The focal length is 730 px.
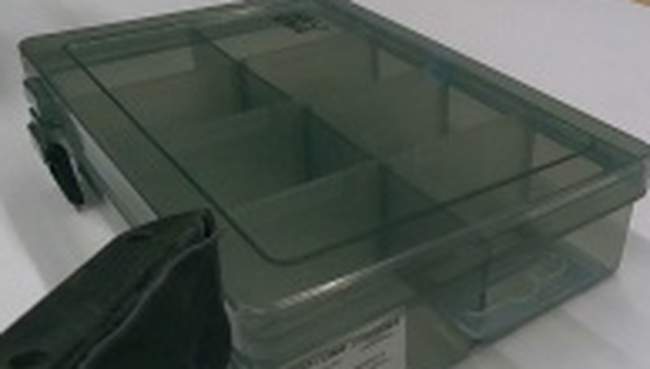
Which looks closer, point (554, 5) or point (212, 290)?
point (212, 290)

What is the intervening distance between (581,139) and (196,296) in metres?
0.172

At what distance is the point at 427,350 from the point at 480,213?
0.039 m

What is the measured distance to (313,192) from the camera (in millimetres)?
207

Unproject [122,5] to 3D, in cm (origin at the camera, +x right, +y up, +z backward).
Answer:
(-12.3, 11.1, -48.3)

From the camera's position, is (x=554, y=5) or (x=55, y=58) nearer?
(x=55, y=58)

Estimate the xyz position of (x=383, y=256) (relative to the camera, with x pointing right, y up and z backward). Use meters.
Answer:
(0.014, -0.016, -0.166)

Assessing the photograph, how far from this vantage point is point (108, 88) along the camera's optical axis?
0.879ft

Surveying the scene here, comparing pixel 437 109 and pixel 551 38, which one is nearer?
pixel 437 109

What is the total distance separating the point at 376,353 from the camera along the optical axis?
0.177 meters

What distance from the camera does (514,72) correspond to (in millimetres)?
373

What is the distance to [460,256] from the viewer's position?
0.174 meters

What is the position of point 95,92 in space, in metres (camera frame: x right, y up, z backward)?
(-0.073, 0.030, -0.253)

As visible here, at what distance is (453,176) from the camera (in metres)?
0.232

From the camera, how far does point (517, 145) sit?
0.800ft

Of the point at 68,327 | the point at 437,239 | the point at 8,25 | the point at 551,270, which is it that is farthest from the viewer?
the point at 8,25

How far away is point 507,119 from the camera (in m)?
0.239

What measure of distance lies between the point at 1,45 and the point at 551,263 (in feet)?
1.133

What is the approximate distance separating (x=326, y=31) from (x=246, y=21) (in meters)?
0.038

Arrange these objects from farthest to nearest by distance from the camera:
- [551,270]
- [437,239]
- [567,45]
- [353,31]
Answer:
[567,45]
[353,31]
[551,270]
[437,239]

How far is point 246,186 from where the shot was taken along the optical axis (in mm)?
254

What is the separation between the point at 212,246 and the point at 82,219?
0.640 ft

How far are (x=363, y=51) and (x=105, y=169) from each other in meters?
0.131
